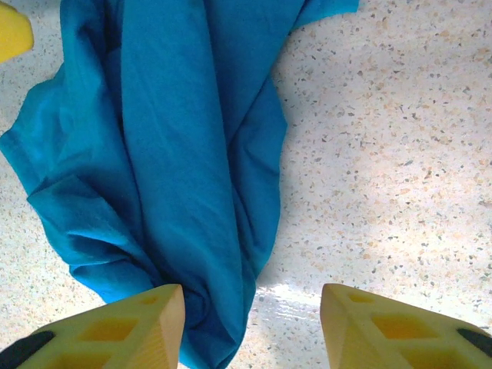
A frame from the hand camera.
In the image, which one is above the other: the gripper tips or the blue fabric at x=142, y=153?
The blue fabric at x=142, y=153.
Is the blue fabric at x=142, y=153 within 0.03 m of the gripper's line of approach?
No.
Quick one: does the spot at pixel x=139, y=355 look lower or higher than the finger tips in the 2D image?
Lower.
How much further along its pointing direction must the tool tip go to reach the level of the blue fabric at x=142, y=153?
Roughly 9.3 cm.
